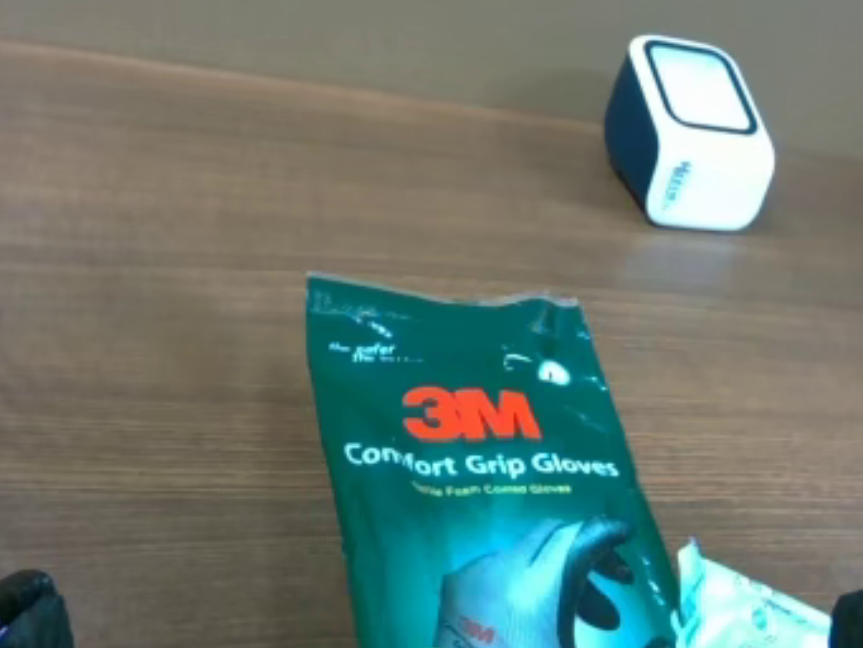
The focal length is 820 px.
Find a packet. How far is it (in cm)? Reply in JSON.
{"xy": [504, 553], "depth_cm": 28.6}
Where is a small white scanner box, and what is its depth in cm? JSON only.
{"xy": [684, 132], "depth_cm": 52.5}
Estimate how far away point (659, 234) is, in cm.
54.3
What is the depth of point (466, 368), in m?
0.36
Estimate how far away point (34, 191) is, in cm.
42.2
